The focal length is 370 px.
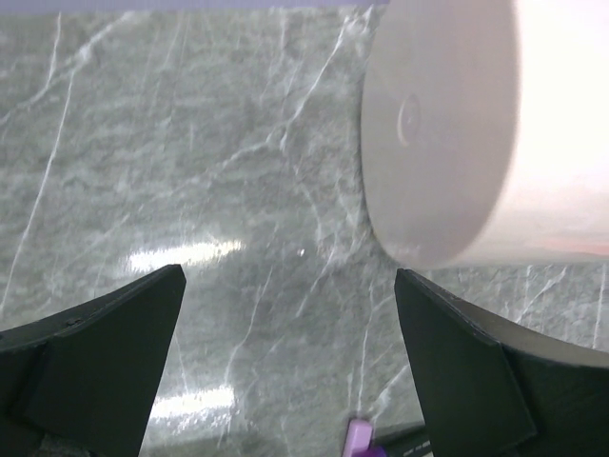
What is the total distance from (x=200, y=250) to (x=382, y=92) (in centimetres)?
23.1

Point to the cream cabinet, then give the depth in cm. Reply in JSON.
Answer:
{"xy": [447, 143], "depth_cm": 23.6}

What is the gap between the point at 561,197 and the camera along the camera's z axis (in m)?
0.19

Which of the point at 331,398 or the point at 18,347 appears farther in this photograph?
the point at 331,398

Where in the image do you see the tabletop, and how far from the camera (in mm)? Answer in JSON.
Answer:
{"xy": [190, 171], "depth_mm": 381}

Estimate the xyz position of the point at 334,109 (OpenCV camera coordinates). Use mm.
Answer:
(35, -135, 413)

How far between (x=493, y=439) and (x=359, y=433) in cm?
34.1

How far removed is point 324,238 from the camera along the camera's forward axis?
40.0 cm

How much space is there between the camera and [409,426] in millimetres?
402

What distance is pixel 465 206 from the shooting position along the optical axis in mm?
223

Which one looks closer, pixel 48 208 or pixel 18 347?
pixel 18 347

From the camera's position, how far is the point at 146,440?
13.97 inches

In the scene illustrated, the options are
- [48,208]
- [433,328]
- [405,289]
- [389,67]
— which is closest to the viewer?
[433,328]

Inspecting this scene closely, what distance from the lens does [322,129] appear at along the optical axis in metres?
0.41

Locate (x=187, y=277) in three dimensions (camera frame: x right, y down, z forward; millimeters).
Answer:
(-115, 47, 373)

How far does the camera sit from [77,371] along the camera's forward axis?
81 millimetres

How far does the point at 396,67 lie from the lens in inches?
11.81

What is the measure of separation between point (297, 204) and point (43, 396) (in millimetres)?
336

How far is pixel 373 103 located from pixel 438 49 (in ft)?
0.40
